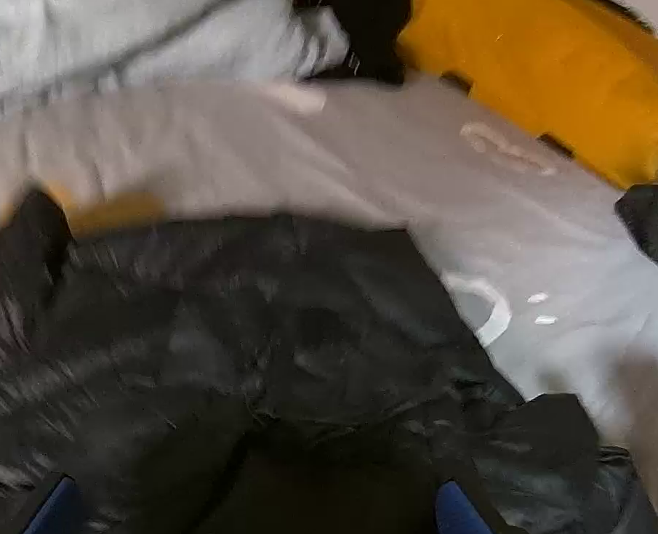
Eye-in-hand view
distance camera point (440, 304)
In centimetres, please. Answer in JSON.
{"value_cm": 24.2}
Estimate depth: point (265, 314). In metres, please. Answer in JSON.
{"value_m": 0.211}
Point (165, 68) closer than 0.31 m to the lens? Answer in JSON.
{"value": false}
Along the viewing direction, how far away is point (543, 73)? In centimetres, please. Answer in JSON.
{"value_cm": 55.6}
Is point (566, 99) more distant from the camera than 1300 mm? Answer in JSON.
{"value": false}
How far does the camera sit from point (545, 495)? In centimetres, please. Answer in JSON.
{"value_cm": 14.9}
